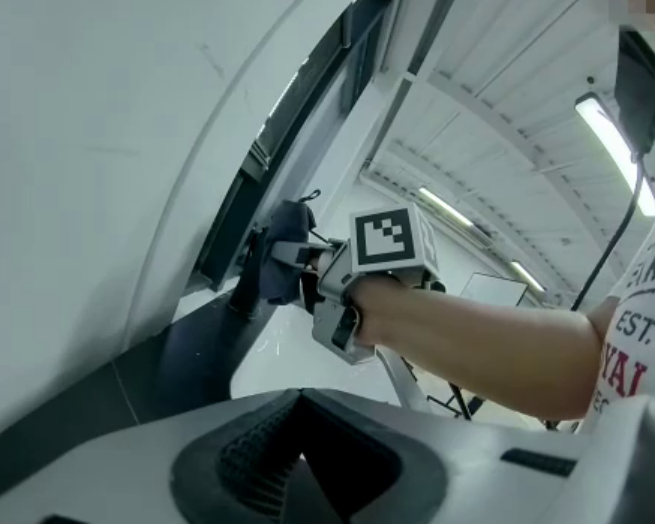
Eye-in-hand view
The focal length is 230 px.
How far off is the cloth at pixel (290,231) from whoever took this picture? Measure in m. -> 0.293 m or so.
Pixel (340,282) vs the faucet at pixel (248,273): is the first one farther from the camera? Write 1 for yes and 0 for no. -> 0
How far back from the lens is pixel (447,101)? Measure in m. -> The depth is 1.925 m.
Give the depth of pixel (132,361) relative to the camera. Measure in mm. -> Approximately 148 mm.
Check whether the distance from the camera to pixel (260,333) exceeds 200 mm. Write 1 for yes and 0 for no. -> 1
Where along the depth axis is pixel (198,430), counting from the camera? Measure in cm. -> Depth: 5.6 cm.
